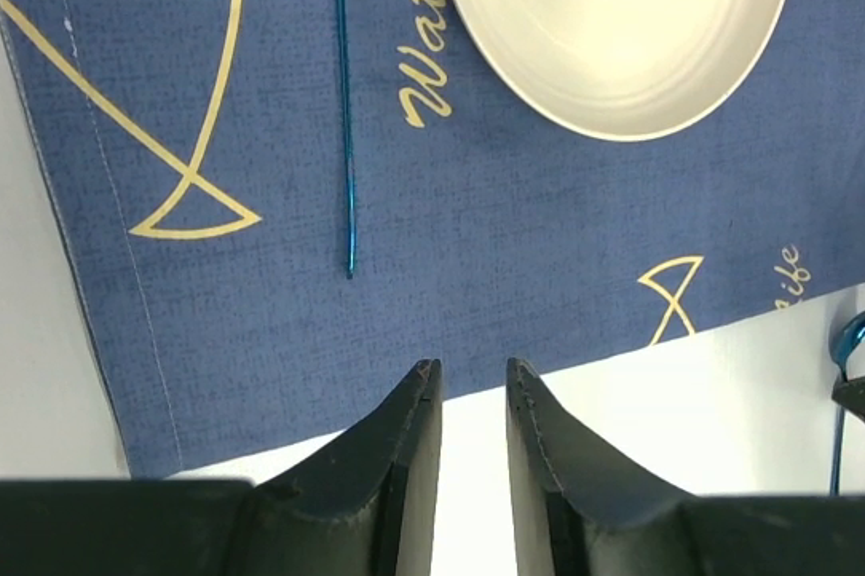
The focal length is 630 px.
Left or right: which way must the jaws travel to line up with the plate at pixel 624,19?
Right.
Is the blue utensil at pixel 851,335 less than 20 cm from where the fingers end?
No.
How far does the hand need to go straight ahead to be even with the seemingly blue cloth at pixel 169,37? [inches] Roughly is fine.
Approximately 6 in.
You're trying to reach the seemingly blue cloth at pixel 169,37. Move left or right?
Left.
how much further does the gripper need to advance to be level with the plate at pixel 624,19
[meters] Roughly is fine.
Approximately 0.22 m.
